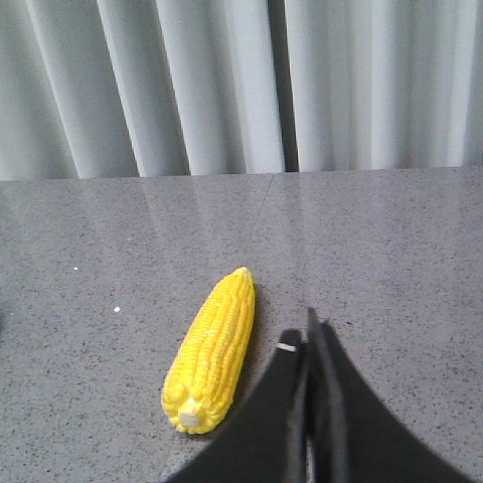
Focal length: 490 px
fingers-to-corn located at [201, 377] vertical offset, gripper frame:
down: 14.4 centimetres
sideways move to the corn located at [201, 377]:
left: 7.2 centimetres
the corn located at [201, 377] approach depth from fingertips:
18.6 centimetres
